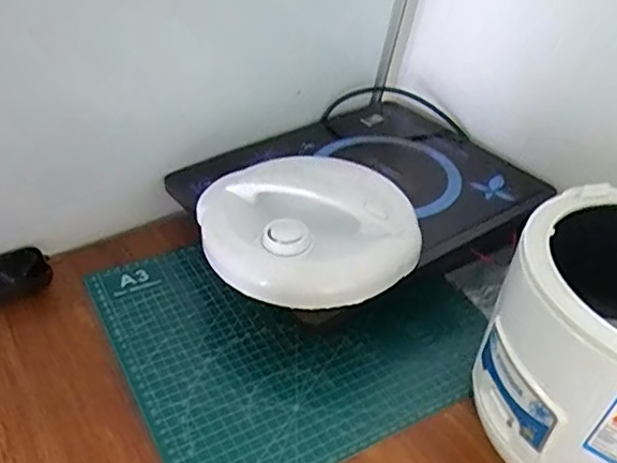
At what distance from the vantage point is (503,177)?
68.5cm

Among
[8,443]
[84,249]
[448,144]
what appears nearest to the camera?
[8,443]

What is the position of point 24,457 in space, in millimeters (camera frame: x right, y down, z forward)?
(-220, 175, 464)

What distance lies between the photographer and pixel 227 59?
574mm

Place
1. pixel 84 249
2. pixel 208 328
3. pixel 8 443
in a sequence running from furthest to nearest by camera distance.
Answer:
pixel 84 249, pixel 208 328, pixel 8 443

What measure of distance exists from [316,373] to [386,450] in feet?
0.300

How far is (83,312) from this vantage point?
22.78 inches

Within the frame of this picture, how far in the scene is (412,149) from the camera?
75.3 cm

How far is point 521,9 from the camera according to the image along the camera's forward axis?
0.812 metres

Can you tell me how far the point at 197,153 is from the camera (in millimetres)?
668

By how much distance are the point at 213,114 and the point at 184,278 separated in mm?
173

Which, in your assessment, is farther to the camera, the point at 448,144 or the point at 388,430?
the point at 448,144

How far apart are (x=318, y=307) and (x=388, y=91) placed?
0.428m

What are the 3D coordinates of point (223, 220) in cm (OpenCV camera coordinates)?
(-8.1, -1.1, 57.0)

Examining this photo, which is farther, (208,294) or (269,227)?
(208,294)

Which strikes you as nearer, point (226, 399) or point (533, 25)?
point (226, 399)

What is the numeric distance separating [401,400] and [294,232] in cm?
17.3

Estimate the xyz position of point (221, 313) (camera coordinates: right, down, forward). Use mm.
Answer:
(-86, 80, 588)

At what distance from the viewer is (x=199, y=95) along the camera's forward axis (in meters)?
0.570

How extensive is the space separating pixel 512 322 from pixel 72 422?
1.173ft

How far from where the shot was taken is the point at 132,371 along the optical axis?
20.57 inches

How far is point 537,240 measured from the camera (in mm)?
423

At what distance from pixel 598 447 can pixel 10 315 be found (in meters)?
0.508
